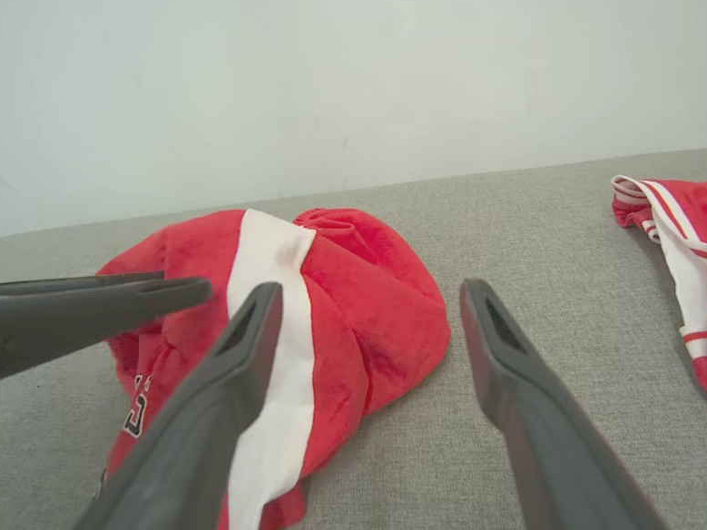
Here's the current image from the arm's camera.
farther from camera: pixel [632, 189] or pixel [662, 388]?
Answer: pixel [632, 189]
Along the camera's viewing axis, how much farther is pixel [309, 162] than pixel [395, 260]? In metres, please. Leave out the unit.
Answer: 0.407
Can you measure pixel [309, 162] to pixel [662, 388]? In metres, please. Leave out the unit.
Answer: 0.557
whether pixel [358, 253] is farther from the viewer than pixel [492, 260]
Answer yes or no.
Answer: No.
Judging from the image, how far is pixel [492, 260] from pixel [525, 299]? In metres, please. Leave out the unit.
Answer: 0.049
